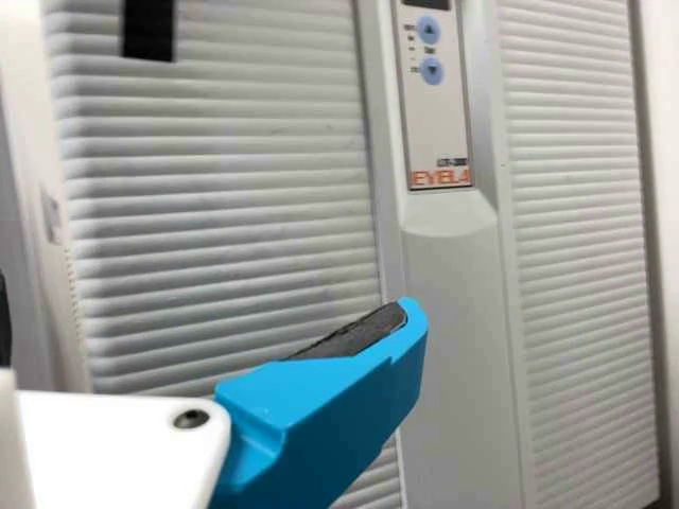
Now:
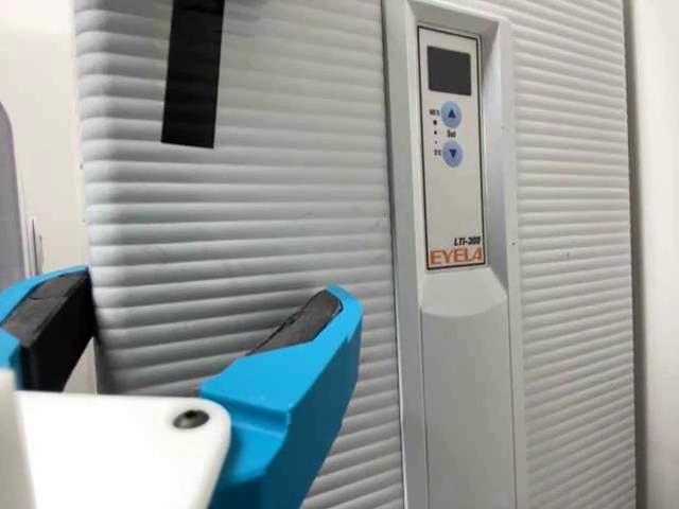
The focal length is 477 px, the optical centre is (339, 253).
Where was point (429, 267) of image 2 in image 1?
[411, 188]
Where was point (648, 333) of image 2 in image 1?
[662, 262]
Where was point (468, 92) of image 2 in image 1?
[446, 7]
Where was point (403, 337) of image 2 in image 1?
[386, 256]
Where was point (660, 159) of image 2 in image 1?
[665, 76]
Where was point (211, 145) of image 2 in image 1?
[170, 60]
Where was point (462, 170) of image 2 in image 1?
[443, 88]
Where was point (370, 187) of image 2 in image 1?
[343, 104]
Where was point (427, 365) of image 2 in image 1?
[412, 287]
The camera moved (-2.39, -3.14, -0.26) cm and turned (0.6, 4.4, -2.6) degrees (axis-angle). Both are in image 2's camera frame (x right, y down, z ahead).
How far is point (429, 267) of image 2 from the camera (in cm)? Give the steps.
In image 1: (411, 188)
Lens distortion: small
Without the rotation = (411, 188) rotated by (-0.6, -4.4, 2.6) degrees = (377, 196)
Shift in y = 196 − 267 = -71 px
Pixels from centre = 196 − 253 = -57 px
Depth = (focal length × move down − pixels from centre × move ahead) / shift = (477 × (-3.14) − (-57) × (-0.26)) / (-71) = (-1497.78 − 14.82) / (-71) = -1512.6 / (-71) = 21.3 cm
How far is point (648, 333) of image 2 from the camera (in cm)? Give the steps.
In image 1: (662, 262)
Lens distortion: small
Without the rotation = (662, 262) rotated by (-0.6, -4.4, 2.6) degrees = (610, 280)
Shift in y = 280 − 333 = -53 px
Pixels from centre = 280 − 253 = 27 px
Depth = (focal length × move down − pixels from centre × move ahead) / shift = (477 × (-3.14) − 27 × (-0.26)) / (-53) = (-1497.78 − (-7.02)) / (-53) = -1490.76 / (-53) = 28.1 cm
